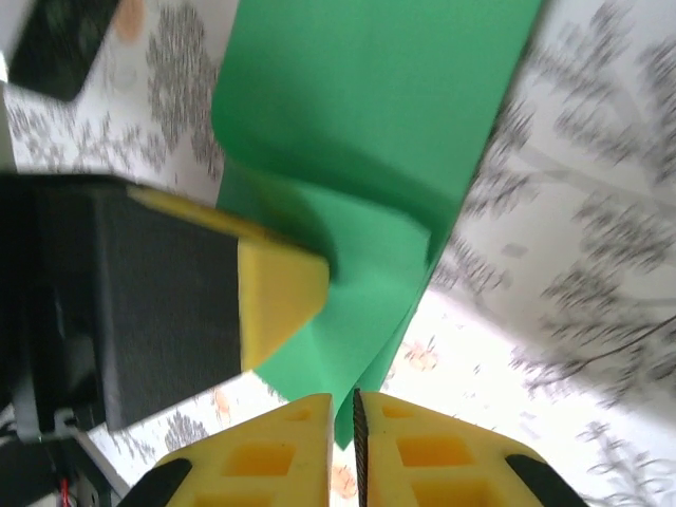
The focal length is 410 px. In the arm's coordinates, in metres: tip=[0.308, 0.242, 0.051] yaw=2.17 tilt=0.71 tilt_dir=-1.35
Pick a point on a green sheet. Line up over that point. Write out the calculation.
Green sheet: pixel (355, 106)
Going straight down, the gripper lands at: (427, 350)
Gap right in the image ≈ -0.024 m
Gap up in the image ≈ 0.072 m
Image right, in the arm's axes = (cos(yaw), sin(yaw)) = (cos(2.17), sin(2.17)) = (-0.564, 0.826)
Image up, in the arm's axes = (-sin(yaw), cos(yaw)) = (-0.826, -0.564)
Move = gap right * image right + gap up * image up = -0.024 * (-0.564, 0.826) + 0.072 * (-0.826, -0.564) = (-0.046, -0.060) m
Target = tip + move = (0.308, 0.242) + (-0.046, -0.060) = (0.262, 0.182) m
Length of the move = sqrt((-0.046)^2 + (-0.060)^2) = 0.076 m
Lined up before moving (within 0.02 m)? 0.076 >= 0.02, so no
